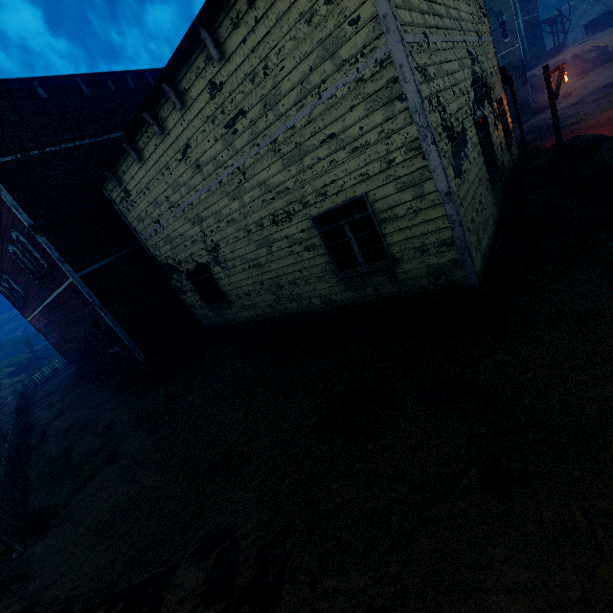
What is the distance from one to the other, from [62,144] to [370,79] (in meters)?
11.8

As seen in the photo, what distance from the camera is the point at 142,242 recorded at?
432 inches

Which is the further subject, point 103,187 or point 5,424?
point 5,424

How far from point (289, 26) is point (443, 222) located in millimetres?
3924

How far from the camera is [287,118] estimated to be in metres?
5.59

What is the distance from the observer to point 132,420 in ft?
34.8

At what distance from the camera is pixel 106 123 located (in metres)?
12.0

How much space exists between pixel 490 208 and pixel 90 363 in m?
21.2

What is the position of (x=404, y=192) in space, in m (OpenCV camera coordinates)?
(1.69, -1.95, 5.27)

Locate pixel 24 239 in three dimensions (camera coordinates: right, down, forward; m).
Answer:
(-10.04, -2.37, 10.91)

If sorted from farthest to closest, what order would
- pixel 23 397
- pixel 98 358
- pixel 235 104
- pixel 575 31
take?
pixel 575 31 → pixel 23 397 → pixel 98 358 → pixel 235 104

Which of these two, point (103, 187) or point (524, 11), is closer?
point (103, 187)

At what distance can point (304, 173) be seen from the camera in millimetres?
6078

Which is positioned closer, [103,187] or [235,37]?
[235,37]

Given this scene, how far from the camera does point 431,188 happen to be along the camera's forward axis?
500 cm

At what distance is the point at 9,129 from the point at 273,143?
1009 centimetres

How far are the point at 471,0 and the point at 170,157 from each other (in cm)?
951

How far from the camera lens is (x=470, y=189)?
5941mm

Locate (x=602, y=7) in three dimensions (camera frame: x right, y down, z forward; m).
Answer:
(39.35, -39.73, 40.69)

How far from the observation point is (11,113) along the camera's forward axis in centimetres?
1002

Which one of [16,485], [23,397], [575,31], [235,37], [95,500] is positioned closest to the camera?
[235,37]

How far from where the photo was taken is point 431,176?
16.1 feet

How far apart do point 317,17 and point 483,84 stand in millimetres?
6146
